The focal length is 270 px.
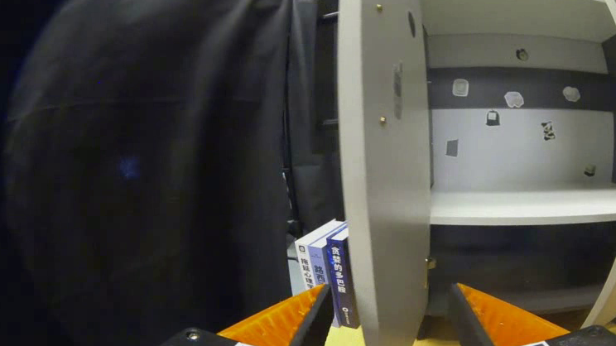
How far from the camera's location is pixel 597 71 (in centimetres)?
30.1

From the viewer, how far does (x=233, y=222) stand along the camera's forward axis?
68.5 cm

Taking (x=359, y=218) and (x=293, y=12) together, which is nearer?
(x=359, y=218)

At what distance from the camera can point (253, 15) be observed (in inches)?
24.79

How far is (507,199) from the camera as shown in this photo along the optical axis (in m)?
0.381

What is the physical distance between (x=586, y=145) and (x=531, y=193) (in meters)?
0.246

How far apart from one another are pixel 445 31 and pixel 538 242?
640 mm

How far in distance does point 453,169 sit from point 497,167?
0.112 m

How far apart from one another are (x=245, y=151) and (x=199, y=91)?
21.9 cm

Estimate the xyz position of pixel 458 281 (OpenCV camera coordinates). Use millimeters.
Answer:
(276, 246, 413)

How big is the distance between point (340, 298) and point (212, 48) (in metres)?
0.705

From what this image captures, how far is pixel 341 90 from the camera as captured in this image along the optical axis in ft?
0.441

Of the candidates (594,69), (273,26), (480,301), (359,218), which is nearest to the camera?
(480,301)

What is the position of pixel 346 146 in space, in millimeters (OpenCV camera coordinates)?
(20, -16, 138)

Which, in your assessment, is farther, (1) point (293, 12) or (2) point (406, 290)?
(1) point (293, 12)

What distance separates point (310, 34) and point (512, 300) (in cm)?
93.2

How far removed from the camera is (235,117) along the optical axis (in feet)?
2.177

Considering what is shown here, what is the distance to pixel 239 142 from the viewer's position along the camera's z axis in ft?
2.240

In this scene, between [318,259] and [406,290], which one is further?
[318,259]

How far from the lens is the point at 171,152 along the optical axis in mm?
539

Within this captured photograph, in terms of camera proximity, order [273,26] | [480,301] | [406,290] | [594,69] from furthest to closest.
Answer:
[273,26] > [594,69] > [406,290] > [480,301]

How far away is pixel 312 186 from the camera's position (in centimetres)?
79.8

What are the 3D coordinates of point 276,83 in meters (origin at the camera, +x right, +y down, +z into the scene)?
(-0.105, -0.292, 0.736)
